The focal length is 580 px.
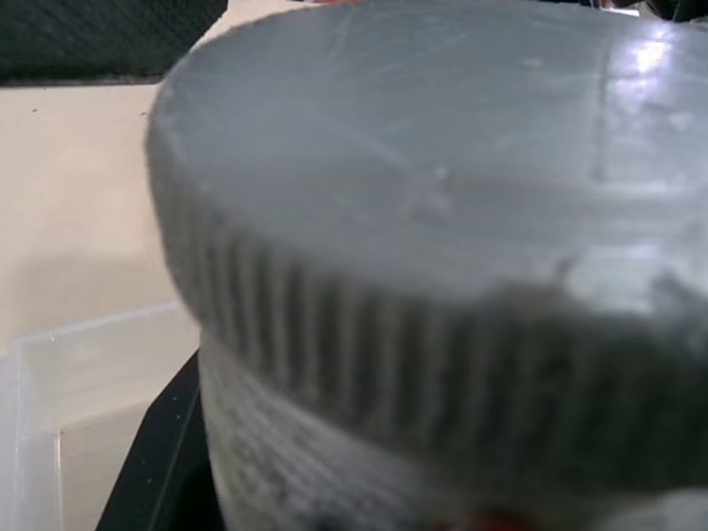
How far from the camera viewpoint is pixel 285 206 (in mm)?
63

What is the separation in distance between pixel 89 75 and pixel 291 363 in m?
0.039

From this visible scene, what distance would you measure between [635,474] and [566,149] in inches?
1.47

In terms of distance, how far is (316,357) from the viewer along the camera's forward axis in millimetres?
63

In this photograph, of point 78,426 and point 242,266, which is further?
point 78,426

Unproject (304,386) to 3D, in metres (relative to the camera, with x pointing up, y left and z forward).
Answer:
(-0.014, 0.005, 0.066)

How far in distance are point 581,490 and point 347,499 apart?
0.026 metres

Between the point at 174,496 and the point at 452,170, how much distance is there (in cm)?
5.0

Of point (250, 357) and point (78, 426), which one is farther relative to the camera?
point (78, 426)

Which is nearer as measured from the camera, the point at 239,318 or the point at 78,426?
the point at 239,318

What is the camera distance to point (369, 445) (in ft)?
0.213

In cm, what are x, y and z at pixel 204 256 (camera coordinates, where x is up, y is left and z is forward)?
(0.1, 1.7, 6.7)

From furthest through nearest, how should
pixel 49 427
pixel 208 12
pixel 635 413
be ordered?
pixel 49 427
pixel 208 12
pixel 635 413

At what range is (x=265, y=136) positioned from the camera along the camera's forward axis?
0.071 metres

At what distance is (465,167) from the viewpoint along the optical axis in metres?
0.066

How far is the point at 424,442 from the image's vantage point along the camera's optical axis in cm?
6.2

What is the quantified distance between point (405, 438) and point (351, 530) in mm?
15

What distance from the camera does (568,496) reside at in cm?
6.1

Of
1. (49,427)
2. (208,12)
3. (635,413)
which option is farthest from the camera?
(49,427)

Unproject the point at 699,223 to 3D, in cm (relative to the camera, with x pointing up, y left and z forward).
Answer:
(0.5, -3.7, 6.0)

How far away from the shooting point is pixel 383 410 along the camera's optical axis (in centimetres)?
6.2

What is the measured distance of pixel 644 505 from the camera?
2.39 inches
